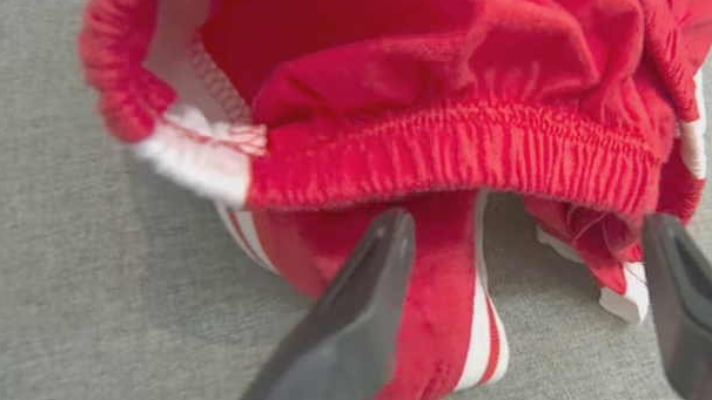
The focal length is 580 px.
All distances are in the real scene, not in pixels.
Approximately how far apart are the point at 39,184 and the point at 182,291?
0.056 metres

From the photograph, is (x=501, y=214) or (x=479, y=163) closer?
(x=479, y=163)

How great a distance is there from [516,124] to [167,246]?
108 millimetres

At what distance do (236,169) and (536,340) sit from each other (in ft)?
0.362

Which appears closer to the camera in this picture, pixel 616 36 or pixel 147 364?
pixel 616 36

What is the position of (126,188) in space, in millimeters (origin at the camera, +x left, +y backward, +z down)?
(64, -186, -3)

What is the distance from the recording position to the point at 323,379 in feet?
0.257

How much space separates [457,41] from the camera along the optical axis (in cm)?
10.1

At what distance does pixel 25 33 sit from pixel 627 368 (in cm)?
23.2

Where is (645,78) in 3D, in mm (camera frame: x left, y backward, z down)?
(-66, -122, -28)

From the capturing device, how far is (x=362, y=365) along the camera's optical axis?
0.087m

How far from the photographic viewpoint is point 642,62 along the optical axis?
0.399ft

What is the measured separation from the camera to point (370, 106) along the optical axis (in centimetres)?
10.9

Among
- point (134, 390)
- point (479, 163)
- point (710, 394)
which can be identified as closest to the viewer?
point (710, 394)

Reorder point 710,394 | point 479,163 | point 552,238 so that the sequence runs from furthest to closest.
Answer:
point 552,238, point 479,163, point 710,394

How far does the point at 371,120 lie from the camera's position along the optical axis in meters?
0.110

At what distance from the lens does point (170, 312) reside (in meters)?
0.164

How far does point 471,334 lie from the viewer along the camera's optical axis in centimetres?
13.9

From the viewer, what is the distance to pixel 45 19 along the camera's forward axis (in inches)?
8.98

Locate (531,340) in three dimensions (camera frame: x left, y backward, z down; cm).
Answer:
(-5.3, -17.2, 4.4)

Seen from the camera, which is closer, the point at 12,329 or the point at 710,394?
the point at 710,394

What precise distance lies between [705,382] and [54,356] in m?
0.148
